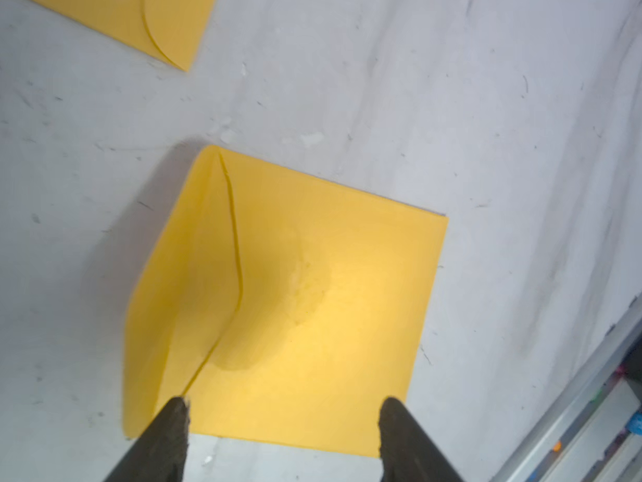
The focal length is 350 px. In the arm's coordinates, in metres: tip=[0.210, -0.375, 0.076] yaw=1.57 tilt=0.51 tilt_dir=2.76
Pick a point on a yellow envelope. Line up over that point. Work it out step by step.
Yellow envelope: at (310, 316)
Spot straight below the gripper: (261, 344)
Gap right in the picture ≈ 0.021 m
Gap up in the picture ≈ 0.011 m
Picture right, in the arm's axes = (cos(yaw), sin(yaw)) = (cos(1.57), sin(1.57)) = (0.001, 1.000)
Picture up, in the arm's axes = (-sin(yaw), cos(yaw)) = (-1.000, 0.001)
Move = gap right × picture right + gap up × picture up = 0.021 × (0.001, 1.000) + 0.011 × (-1.000, 0.001) = (-0.011, 0.021) m
Goal = tip + move = (0.210, -0.375) + (-0.011, 0.021) = (0.199, -0.354) m
Length of the move = √((-0.011)² + 0.021²) = 0.024 m
Lined up already (within 0.02 m)? 0.024 ≥ 0.02, so no
